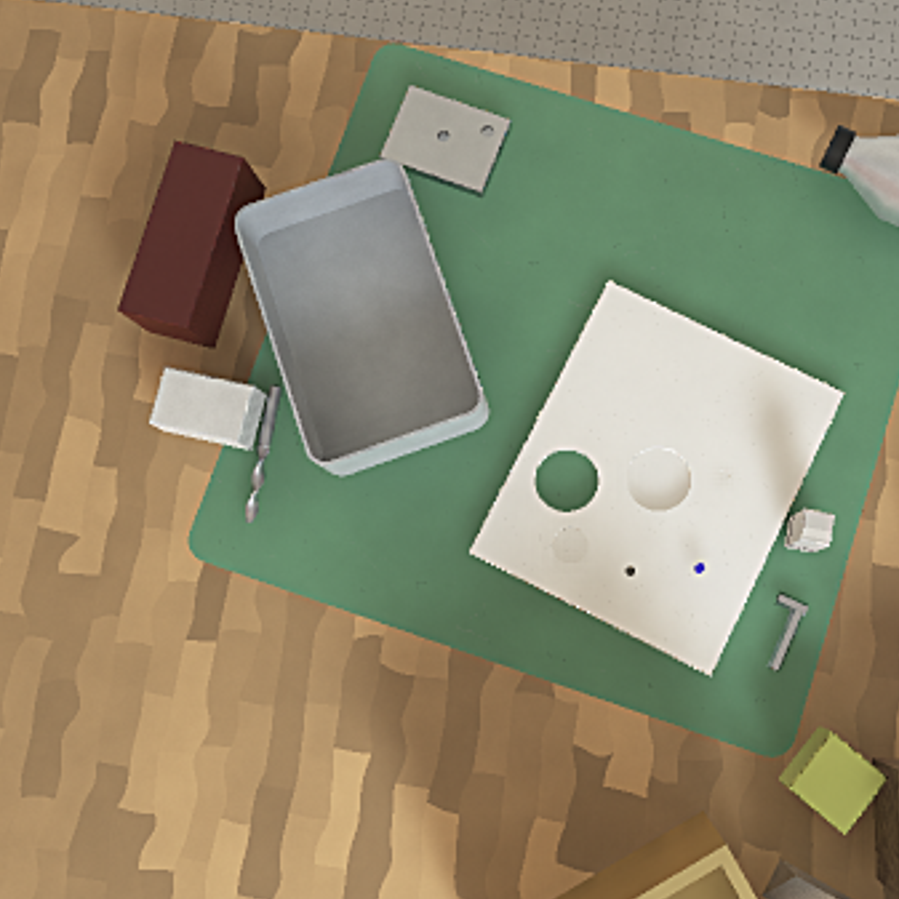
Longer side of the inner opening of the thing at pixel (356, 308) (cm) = 18
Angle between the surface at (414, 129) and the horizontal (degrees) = 0
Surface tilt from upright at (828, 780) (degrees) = 90
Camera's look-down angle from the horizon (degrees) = 79
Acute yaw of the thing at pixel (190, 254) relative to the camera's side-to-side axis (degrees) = 74
